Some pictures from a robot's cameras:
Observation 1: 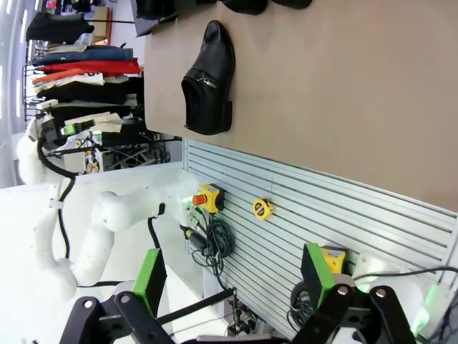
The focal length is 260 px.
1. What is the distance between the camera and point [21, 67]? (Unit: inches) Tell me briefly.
The z-distance from the camera to point [21, 67] is 120.5 in.
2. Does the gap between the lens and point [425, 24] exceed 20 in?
No
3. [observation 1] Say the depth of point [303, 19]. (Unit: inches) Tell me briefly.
The camera sees point [303, 19] at a depth of 15.2 in.
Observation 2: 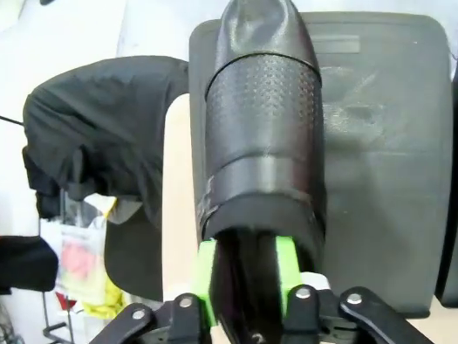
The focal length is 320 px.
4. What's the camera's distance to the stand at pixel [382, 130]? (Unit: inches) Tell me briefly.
The stand at pixel [382, 130] sits 8.3 in from the camera.
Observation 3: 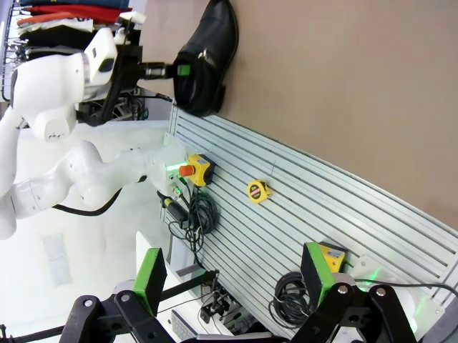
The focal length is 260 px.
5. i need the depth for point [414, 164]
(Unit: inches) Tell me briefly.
The scene depth at point [414, 164] is 11.6 in.
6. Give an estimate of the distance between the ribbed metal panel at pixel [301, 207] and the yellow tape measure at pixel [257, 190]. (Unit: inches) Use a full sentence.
The segment joining the ribbed metal panel at pixel [301, 207] and the yellow tape measure at pixel [257, 190] has a length of 5.2 in.
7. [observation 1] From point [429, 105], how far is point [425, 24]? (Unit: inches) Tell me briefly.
Point [429, 105] and point [425, 24] are 4.5 in apart.
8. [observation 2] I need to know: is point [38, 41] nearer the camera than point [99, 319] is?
No
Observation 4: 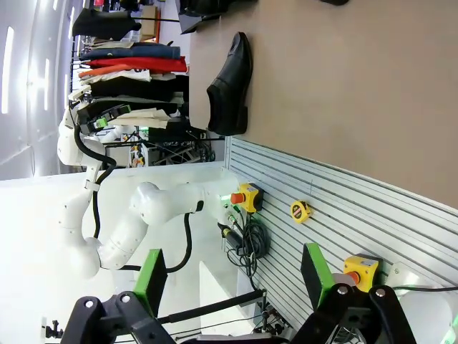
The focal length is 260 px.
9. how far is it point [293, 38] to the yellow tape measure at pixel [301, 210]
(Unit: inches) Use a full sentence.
The distance of point [293, 38] from the yellow tape measure at pixel [301, 210] is about 17.2 in.
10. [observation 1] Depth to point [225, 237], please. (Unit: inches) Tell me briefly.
The scene depth at point [225, 237] is 35.6 in.
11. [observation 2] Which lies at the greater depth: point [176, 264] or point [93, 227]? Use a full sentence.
Of point [176, 264] and point [93, 227], the more distant from the viewpoint is point [93, 227].
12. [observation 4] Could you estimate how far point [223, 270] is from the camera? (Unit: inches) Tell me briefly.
Point [223, 270] appears at a camera distance of 99.2 in.
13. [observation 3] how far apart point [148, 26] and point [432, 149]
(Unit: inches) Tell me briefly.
The straight-line distance between point [148, 26] and point [432, 149] is 34.9 in.
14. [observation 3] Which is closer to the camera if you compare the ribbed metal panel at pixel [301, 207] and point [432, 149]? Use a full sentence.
Depth-wise, of the ribbed metal panel at pixel [301, 207] and point [432, 149], the nearer is point [432, 149].
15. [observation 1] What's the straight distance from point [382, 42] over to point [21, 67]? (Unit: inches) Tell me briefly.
From point [382, 42] to point [21, 67] it is 192.7 in.
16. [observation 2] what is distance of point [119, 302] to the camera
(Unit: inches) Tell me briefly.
The camera sees point [119, 302] at a depth of 49.0 in.
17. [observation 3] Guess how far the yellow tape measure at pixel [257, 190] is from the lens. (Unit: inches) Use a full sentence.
In camera coordinates, the yellow tape measure at pixel [257, 190] has a depth of 26.9 in.
